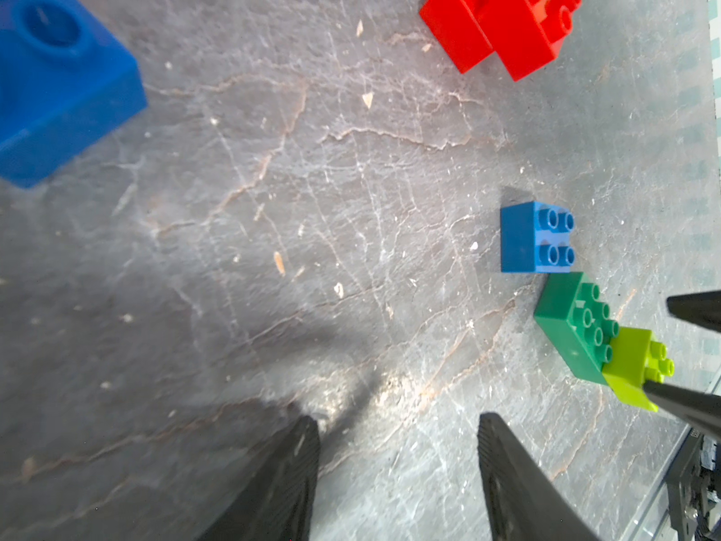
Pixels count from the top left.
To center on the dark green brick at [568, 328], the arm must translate right.
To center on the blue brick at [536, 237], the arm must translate right.
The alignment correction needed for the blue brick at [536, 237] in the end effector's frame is 2.6 inches right and 1.3 inches up.
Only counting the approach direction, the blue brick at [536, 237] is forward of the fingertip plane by 2.8 inches.
